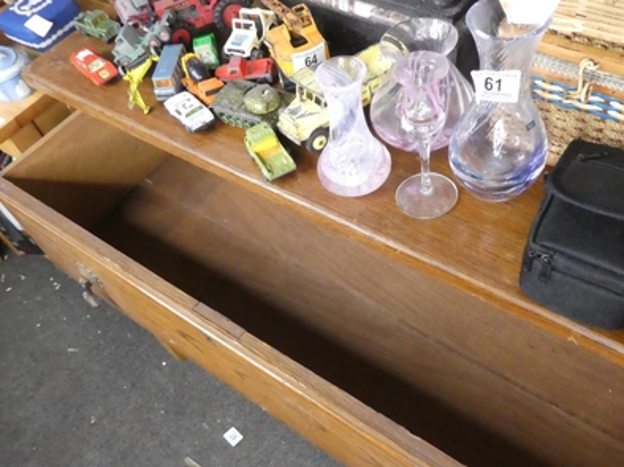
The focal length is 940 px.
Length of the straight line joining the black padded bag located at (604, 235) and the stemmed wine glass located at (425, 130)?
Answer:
0.222 meters
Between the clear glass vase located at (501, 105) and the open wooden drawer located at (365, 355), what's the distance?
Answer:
0.368 meters
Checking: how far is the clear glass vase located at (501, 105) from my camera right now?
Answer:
0.928 meters
